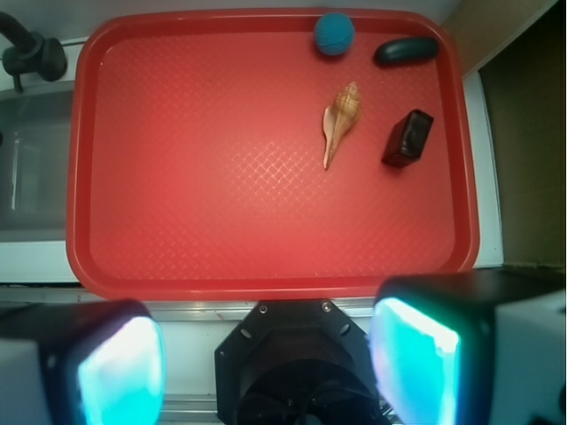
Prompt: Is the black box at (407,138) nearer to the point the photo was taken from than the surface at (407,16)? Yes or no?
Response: yes

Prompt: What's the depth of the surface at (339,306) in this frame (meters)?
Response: 0.279 meters

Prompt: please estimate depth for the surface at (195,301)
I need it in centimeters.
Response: 27.7 centimeters

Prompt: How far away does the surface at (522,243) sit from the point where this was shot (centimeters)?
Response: 27.9 centimeters

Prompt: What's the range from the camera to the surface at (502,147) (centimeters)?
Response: 30.0 centimeters

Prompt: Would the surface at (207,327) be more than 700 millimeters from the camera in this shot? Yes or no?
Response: no

